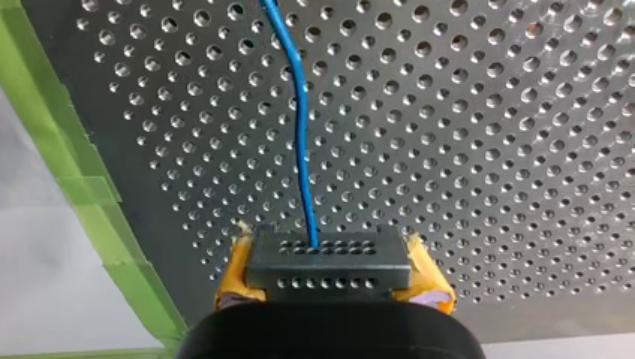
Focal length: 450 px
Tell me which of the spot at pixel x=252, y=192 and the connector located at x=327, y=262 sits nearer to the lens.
The connector located at x=327, y=262 is closest.

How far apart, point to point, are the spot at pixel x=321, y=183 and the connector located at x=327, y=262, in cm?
I get 21.0 centimeters.

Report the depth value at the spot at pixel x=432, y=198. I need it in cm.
I'd estimate 32.6 centimeters.

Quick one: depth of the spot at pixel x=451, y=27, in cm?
About 25.1 centimeters.

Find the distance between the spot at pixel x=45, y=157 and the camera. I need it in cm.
Approximately 32.4 centimeters.

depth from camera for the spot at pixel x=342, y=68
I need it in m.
Depth: 0.269 meters.

